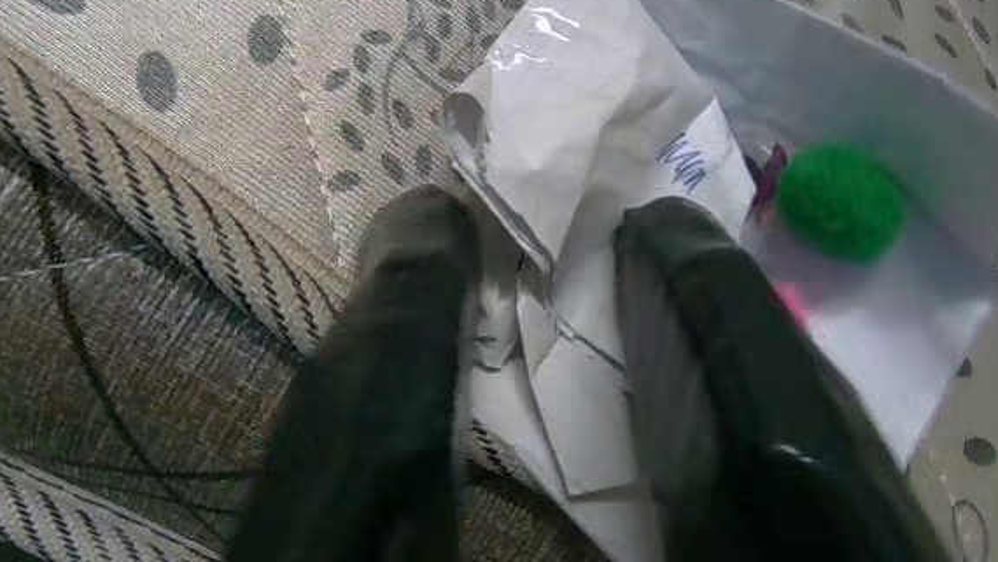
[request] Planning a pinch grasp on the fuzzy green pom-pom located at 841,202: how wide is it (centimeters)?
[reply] 1.9cm
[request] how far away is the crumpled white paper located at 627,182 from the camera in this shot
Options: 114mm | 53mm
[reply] 114mm
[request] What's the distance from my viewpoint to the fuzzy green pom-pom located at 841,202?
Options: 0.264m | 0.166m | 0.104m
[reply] 0.104m
